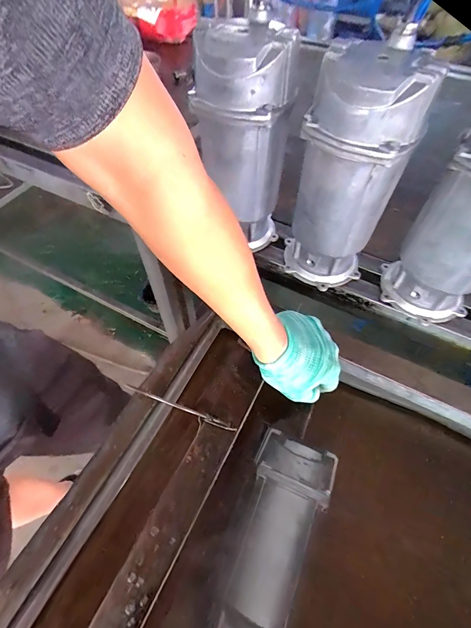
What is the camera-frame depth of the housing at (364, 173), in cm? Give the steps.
Opposite edges: (392, 47), (303, 281)
True span across the view: about 34.4 cm
Apparent span = sqrt((392 - 303)^2 + (281 - 47)^2) = 250 px
Focal length: about 320 px
Distance from the camera = focal length * true span / apparent span = 320 * 34.4 / 250 = 44.0 cm
